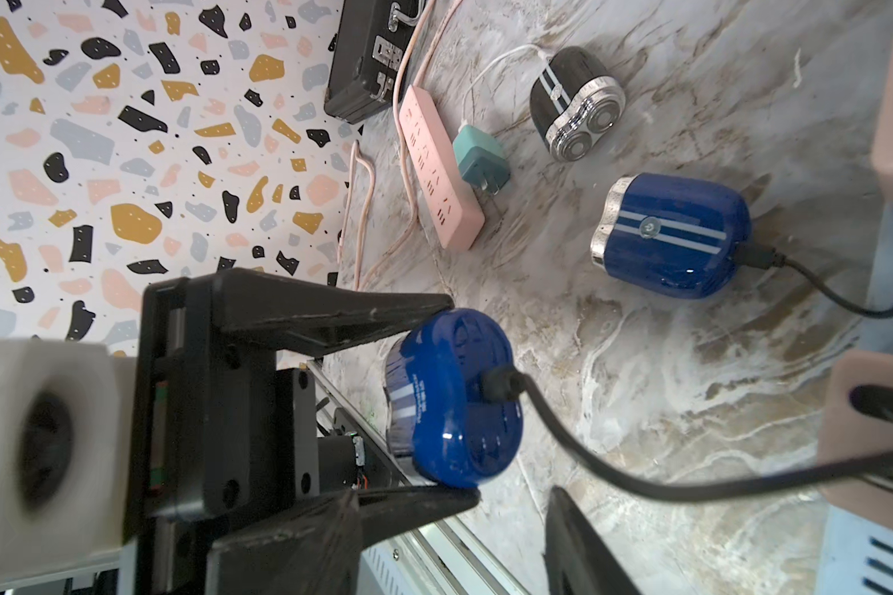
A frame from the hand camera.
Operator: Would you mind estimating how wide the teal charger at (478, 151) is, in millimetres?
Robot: 57 mm.
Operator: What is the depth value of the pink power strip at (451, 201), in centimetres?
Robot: 35.5 cm.
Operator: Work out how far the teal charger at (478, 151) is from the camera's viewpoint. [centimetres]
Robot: 31.9 cm.
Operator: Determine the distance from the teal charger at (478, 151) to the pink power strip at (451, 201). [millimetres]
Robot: 53 mm.
